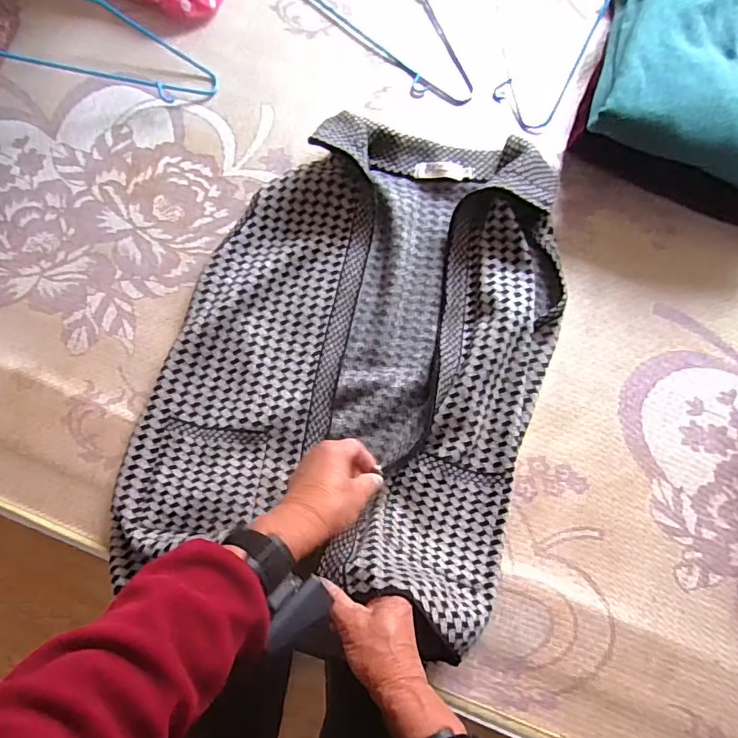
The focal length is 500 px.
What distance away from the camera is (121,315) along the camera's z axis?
0.633m

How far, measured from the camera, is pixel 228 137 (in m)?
0.721

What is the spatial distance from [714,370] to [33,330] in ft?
2.822

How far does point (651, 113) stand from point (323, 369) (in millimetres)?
476

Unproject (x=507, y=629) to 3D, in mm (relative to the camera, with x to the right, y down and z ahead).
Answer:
(153, 295, 566)

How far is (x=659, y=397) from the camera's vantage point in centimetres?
65.7

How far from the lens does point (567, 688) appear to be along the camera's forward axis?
1.823 ft

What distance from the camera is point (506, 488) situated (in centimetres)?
58.5

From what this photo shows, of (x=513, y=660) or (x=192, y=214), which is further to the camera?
(x=192, y=214)

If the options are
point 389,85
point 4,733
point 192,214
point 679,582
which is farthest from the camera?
point 389,85

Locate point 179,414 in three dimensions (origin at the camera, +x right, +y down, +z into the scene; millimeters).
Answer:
(-232, 56, 589)

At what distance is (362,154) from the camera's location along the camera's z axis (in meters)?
0.653

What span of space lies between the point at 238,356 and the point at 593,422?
44.5 centimetres

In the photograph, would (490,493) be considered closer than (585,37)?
Yes

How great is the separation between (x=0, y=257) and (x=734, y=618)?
39.39 inches

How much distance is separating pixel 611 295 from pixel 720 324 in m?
0.134

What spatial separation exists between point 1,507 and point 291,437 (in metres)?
0.359

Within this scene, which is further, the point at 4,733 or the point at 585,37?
the point at 585,37

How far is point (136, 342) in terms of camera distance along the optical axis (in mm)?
624

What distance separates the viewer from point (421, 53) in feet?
2.547

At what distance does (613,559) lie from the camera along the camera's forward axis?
23.59 inches

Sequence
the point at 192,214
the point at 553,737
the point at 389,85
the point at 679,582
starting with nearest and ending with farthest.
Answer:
the point at 553,737
the point at 679,582
the point at 192,214
the point at 389,85

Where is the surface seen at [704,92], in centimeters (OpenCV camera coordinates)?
(38.4, -31.7, 65.6)
